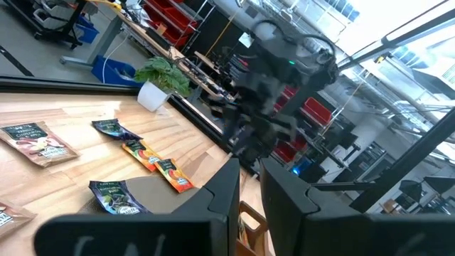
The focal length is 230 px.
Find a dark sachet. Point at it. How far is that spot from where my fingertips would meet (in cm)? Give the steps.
Where the fingertips would meet: pixel (250, 170), depth: about 11.0 cm
Dark sachet: pixel (109, 127), depth: about 43.0 cm
Forward = object depth - fingertip depth = 43.0 - 11.0 = 32.0 cm
Right of the fingertips: about -23.5 cm
Down from the fingertips: about -2.4 cm
Total distance = sqrt(forward^2 + right^2 + down^2) = sqrt(32.0^2 + (-23.5)^2 + (-2.4)^2) = 39.8 cm
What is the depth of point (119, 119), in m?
0.479
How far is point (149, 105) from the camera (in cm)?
61.8
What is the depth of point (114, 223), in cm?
3.4
